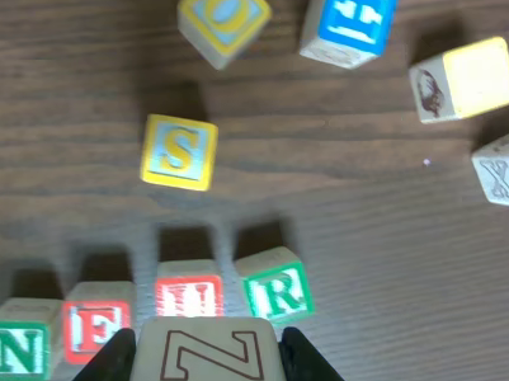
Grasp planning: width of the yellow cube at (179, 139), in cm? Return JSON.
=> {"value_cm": 3.1}
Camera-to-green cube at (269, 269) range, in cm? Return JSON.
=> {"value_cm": 19.1}
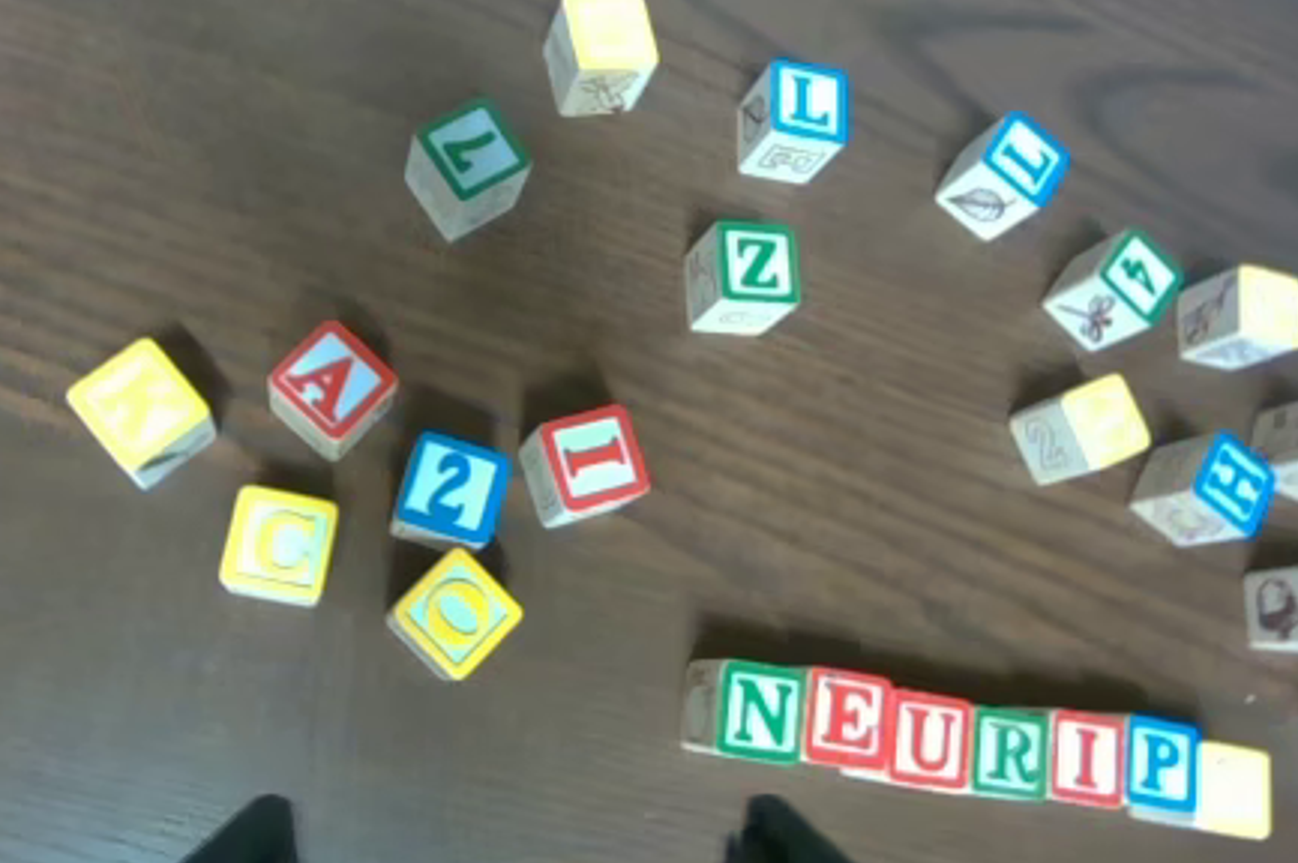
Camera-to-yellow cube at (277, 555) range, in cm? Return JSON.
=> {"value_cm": 28.7}
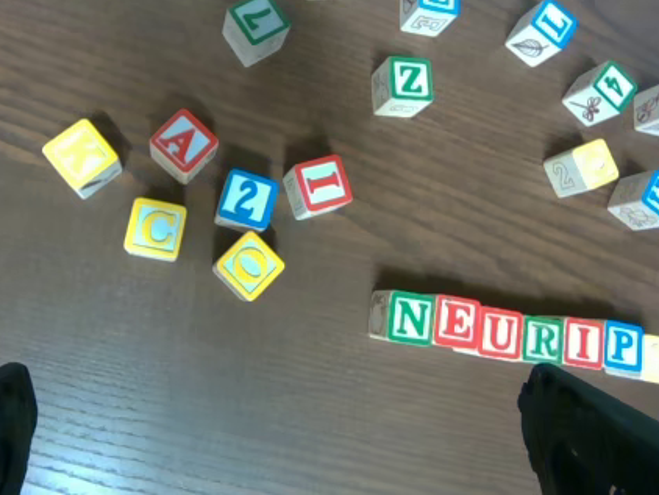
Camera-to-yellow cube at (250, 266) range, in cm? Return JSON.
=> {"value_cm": 29.0}
